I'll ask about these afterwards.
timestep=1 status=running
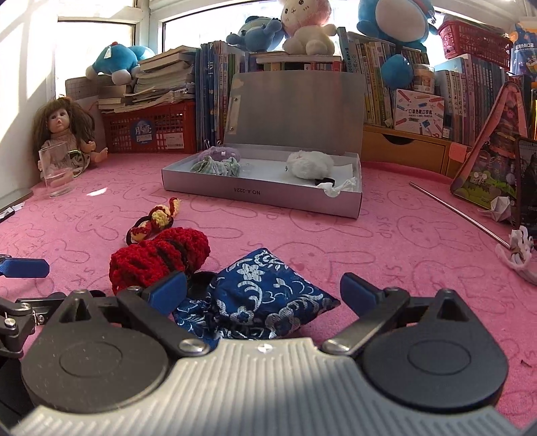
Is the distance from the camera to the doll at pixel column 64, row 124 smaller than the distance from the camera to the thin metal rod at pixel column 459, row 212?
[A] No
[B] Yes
A
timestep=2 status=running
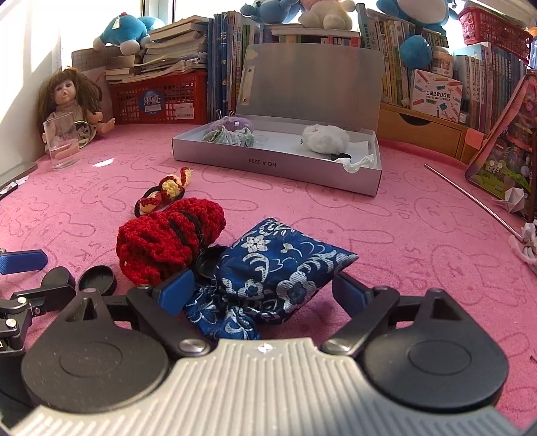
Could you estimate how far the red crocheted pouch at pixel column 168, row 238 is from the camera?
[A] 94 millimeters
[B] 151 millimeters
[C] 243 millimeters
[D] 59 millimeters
B
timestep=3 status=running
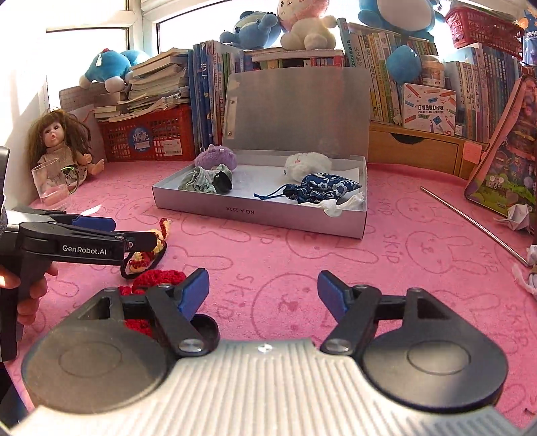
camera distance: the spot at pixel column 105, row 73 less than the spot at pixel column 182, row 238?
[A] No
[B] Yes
A
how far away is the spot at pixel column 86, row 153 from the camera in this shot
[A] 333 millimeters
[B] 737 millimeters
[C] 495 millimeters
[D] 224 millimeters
C
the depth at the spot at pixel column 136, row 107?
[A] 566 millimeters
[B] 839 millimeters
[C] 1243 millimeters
A
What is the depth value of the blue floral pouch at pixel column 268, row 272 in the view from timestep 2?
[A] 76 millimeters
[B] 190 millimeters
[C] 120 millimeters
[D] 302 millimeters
C
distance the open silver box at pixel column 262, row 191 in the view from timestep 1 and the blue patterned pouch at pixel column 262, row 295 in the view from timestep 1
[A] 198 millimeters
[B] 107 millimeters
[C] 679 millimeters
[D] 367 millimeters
A
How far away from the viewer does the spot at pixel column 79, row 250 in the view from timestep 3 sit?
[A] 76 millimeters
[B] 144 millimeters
B
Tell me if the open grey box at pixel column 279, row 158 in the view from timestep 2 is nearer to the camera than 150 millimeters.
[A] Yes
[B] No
B
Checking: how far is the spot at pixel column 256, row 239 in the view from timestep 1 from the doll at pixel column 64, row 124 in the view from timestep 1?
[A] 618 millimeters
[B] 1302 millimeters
A
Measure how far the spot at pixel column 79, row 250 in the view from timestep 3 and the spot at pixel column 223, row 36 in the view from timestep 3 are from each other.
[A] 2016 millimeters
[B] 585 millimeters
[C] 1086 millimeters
B
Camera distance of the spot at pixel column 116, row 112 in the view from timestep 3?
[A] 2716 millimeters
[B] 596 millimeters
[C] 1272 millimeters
B
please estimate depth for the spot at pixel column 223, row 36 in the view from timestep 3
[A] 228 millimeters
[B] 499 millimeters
B
